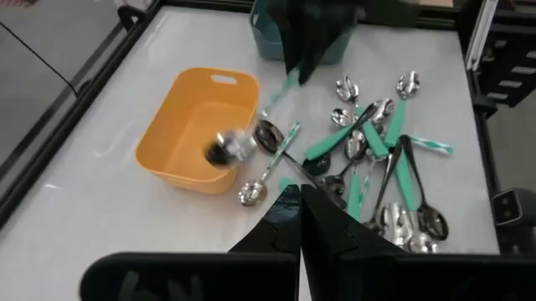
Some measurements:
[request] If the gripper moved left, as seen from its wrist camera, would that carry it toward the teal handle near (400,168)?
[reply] No
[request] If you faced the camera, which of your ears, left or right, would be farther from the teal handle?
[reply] Right
